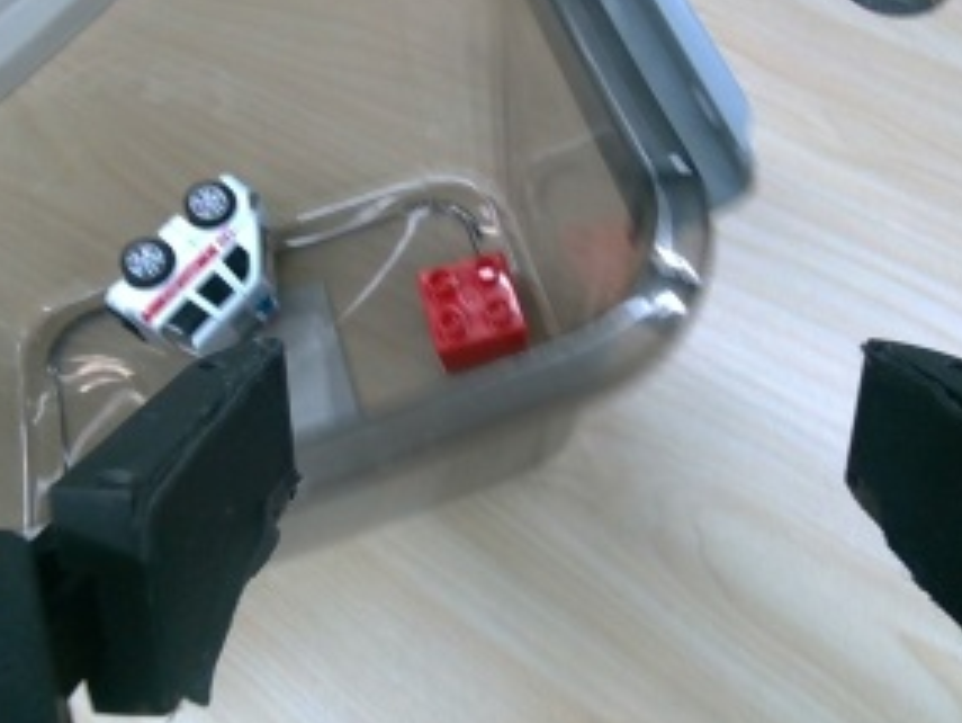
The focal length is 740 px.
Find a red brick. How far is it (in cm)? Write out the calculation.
Pixel: (470, 312)
Edge pixels: (427, 327), (513, 298)
Size in pixels = √((513 − 427)² + (327 − 298)²) = 91 px
Actual size ≈ 3.1 cm
Depth = focal length × actual size ÷ size in pixels = 740 × 3.1 ÷ 91 = 25.2 cm
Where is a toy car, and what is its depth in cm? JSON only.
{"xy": [187, 268], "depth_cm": 24.0}
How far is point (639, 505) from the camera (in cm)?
24.2
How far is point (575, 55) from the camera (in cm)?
15.8
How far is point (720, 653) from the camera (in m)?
0.223
